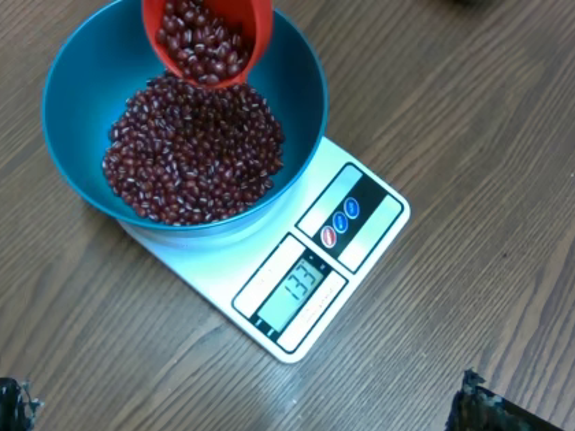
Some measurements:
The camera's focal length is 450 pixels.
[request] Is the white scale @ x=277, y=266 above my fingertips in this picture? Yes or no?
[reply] Yes
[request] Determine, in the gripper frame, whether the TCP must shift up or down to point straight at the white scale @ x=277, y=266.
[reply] Down
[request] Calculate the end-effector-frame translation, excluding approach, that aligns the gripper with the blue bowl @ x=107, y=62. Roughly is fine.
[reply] 92 millimeters to the left, 53 millimeters up
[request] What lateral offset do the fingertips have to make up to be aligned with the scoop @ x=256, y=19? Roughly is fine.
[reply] 6 millimeters to the right
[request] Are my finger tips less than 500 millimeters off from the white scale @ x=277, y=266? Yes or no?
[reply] Yes
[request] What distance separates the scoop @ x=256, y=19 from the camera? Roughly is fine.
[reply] 196 millimeters
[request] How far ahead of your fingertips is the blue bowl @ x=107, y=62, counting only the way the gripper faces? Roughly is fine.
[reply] 252 millimeters
